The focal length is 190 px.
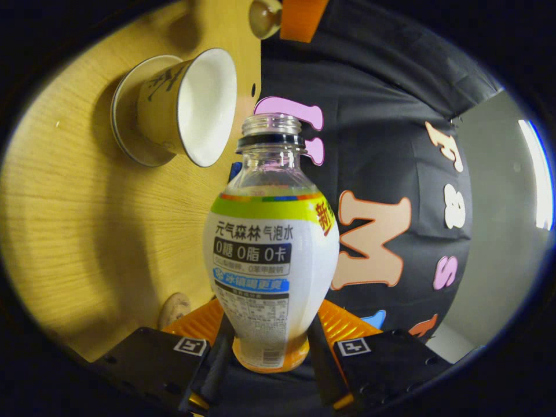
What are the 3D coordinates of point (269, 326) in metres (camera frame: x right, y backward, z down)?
(-0.004, -0.073, 0.065)

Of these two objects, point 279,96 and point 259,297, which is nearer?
point 259,297

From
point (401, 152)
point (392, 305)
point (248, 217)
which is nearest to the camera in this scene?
point (248, 217)

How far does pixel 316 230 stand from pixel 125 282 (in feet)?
0.612

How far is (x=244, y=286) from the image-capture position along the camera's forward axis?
65 millimetres

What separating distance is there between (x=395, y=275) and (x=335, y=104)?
90.7cm

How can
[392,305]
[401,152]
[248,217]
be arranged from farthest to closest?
[401,152] → [392,305] → [248,217]

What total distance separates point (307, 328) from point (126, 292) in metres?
0.173

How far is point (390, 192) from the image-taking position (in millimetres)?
666

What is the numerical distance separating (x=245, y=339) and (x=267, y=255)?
0.245ft

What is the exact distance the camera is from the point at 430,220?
65.2cm

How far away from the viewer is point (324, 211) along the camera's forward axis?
0.246 ft

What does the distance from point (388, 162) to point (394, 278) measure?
0.566m

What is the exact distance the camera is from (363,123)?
28.80 inches

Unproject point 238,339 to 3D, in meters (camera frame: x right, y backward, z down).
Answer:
(-0.024, -0.087, 0.092)

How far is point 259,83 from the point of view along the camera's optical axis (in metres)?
0.612

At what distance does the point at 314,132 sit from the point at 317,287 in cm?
78.6

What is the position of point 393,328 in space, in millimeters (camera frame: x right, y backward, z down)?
(585, -601, 669)

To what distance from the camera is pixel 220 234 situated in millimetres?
67

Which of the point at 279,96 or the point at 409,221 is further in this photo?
the point at 279,96

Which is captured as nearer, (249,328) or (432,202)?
(249,328)

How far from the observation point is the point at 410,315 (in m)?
0.596

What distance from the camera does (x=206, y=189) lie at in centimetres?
34.4
